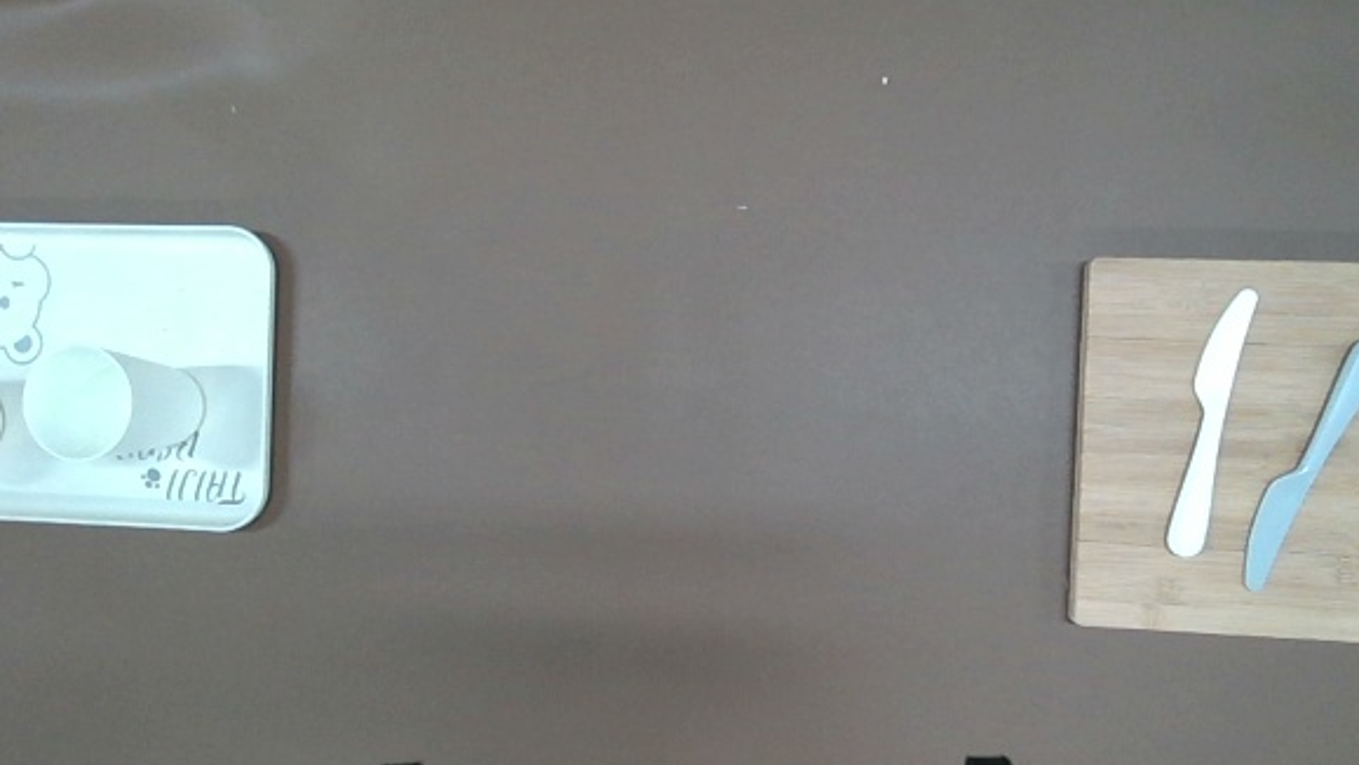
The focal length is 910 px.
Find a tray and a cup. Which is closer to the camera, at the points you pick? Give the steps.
Tray: at (165, 266), depth: about 66.2 cm
Cup: at (76, 402), depth: about 58.9 cm
Depths: 58.9 < 66.2
Answer: cup
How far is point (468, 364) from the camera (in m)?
0.64
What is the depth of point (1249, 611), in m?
0.57
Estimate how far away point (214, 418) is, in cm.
65.9
